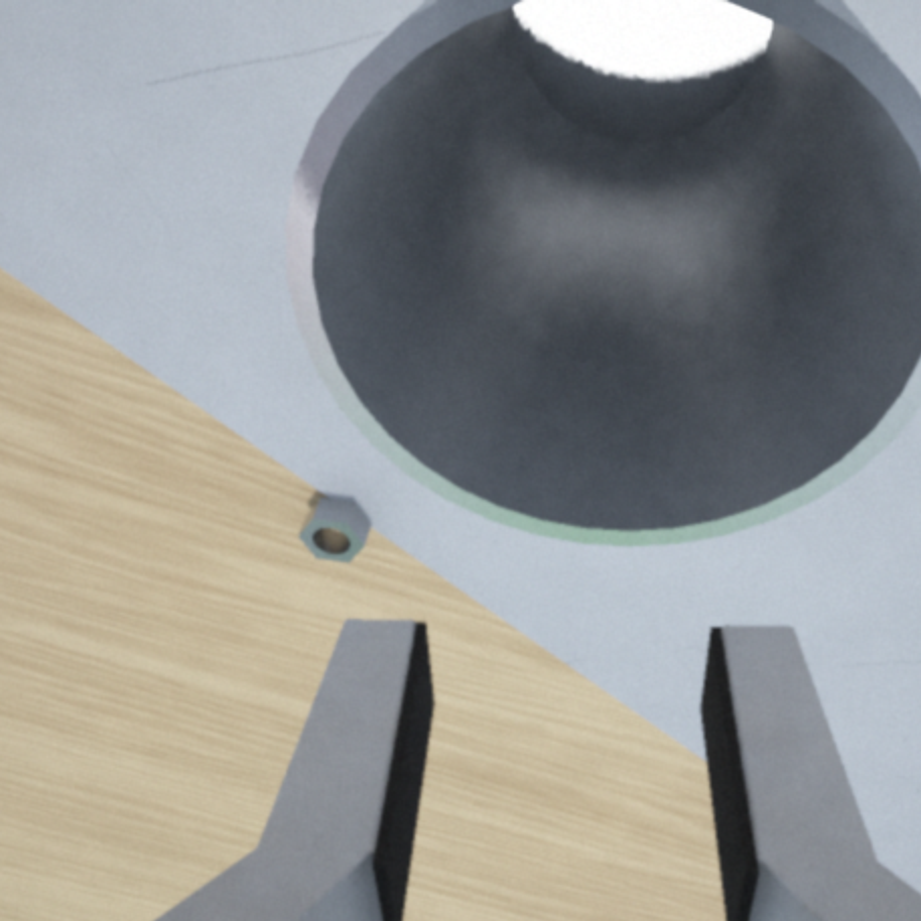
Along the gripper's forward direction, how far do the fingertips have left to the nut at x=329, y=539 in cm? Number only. 15.5
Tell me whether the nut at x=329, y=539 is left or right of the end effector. left
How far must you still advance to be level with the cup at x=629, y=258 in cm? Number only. 10.0
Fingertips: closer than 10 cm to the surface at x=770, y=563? no
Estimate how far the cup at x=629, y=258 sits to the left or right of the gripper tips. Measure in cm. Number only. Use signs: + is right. 1.0
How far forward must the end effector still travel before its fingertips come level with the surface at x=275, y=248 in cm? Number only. 14.9
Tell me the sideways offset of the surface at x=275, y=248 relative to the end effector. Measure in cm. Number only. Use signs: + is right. -6.6
